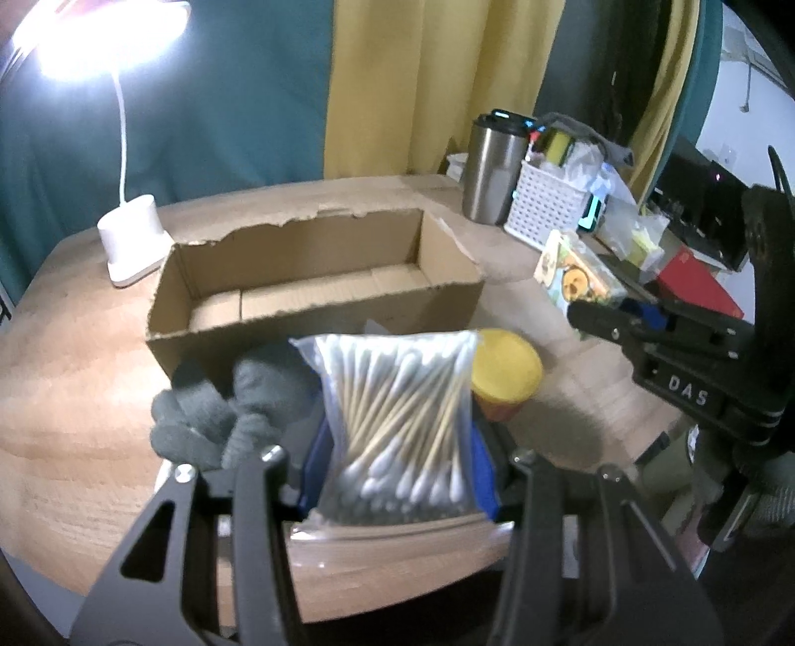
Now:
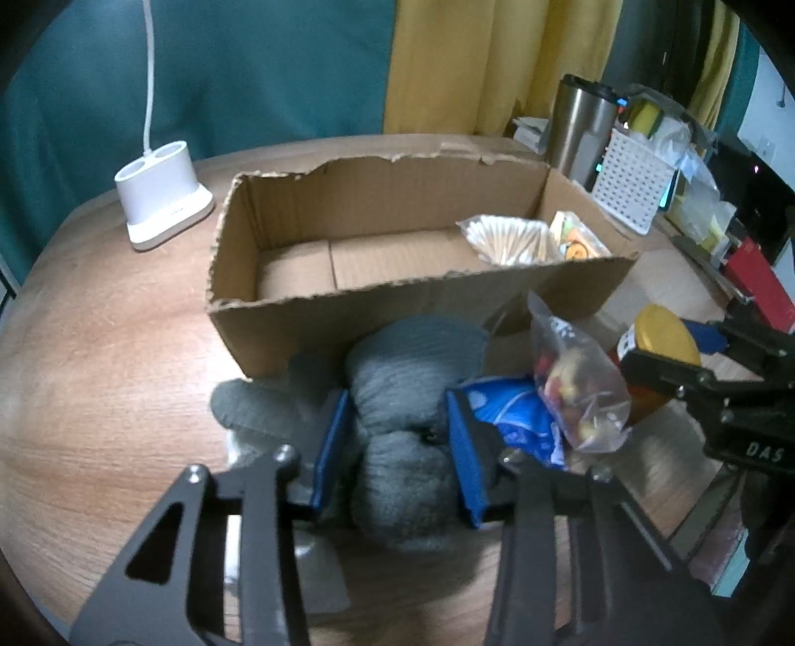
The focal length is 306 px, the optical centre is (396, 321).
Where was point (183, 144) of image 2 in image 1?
[150, 198]
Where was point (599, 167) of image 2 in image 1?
[513, 197]
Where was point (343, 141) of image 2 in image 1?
[286, 189]
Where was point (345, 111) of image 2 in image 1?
[288, 160]
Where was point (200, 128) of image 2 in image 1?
[168, 178]
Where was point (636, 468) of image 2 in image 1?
hidden
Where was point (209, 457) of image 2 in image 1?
hidden
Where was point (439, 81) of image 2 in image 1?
[370, 128]
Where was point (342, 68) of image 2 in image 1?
[284, 123]
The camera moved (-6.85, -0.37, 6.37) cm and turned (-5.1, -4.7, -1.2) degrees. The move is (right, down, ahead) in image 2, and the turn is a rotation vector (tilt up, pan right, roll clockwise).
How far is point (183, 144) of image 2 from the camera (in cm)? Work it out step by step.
In image 1: (150, 198)
Lens distortion: too large to triangulate
Depth by eye ~ 22.9 cm
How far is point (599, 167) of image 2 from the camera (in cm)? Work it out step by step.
In image 1: (513, 197)
Lens distortion: too large to triangulate
Depth by eye ~ 30.9 cm
